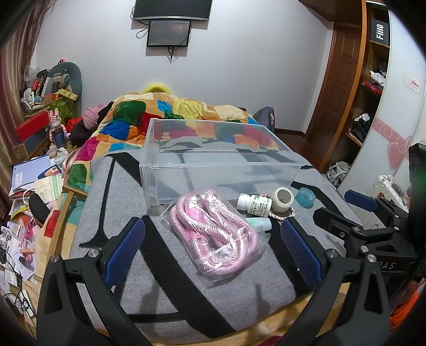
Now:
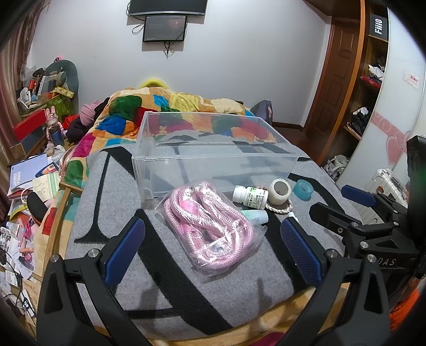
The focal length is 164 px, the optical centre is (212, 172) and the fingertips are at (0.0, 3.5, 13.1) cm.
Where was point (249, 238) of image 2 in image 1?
[253, 245]
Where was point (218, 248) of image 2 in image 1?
[223, 254]
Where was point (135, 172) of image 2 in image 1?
[142, 179]
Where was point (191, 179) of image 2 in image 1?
[195, 186]
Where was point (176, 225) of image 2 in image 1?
[181, 232]
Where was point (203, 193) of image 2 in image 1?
[209, 201]
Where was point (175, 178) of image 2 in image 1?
[180, 184]
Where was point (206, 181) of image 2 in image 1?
[212, 189]
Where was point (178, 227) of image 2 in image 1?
[184, 234]
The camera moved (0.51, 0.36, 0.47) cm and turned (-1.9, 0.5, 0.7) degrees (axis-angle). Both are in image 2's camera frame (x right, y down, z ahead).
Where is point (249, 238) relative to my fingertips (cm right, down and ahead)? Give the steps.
Match in image 1: (253, 245)
Lens distortion: small
Corrected for the turn = (253, 245) rotated by (1.9, -0.5, -0.7) degrees = (252, 238)
Shift in x = 252 - 249 = 3 px, too small to triangulate
Estimated depth ≈ 17.1 cm
Right of the camera ≈ 4.1 cm
Down from the camera ≈ 7.5 cm
From the fingertips = (right, down, depth) - fingertips = (4.1, 7.5, 17.1) - (0.0, 3.5, 13.1) = (4.1, 4.0, 4.0) cm
Between the fingers? no
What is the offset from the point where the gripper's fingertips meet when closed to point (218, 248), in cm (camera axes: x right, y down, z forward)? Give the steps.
Match in image 1: (223, 254)
Lens distortion: small
Corrected for the turn = (223, 254) rotated by (1.9, -0.5, -0.7) degrees = (222, 247)
Shift in x = 222 - 218 = 4 px, too small to triangulate
Estimated depth ≈ 15.7 cm
Right of the camera ≈ 0.6 cm
Down from the camera ≈ 7.9 cm
From the fingertips = (right, down, depth) - fingertips = (0.6, 7.9, 15.7) - (0.0, 3.5, 13.1) = (0.6, 4.4, 2.6) cm
Between the fingers? no
